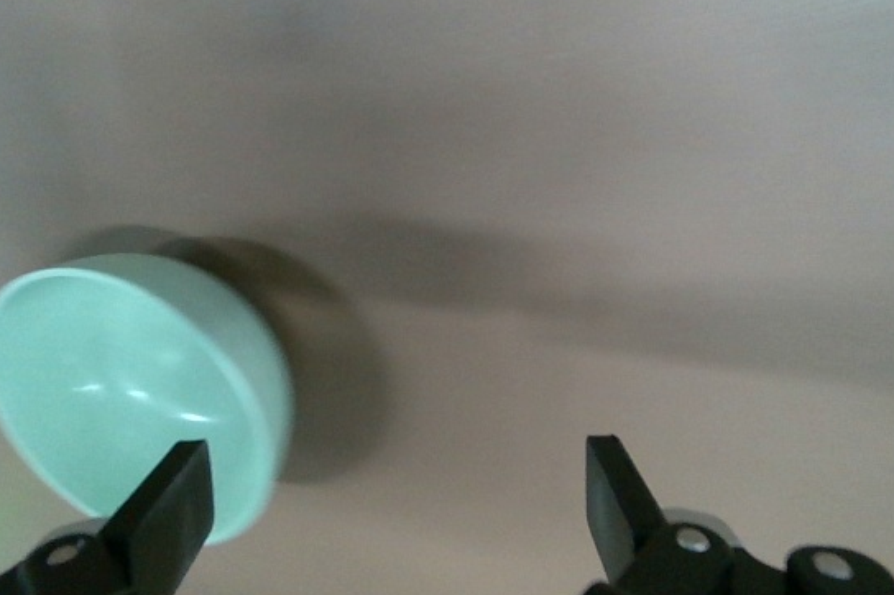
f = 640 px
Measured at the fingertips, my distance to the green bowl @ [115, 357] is eight inches.
